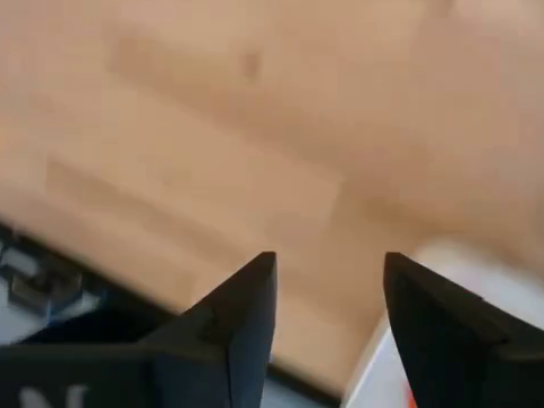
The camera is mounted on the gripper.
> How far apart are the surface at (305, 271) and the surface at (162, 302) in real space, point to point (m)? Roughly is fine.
0.16
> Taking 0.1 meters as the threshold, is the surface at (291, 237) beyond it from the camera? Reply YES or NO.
YES
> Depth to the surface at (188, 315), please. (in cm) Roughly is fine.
7
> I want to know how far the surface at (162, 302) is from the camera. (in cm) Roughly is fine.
39
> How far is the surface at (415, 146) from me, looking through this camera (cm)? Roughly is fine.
27
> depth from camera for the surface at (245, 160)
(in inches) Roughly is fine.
12
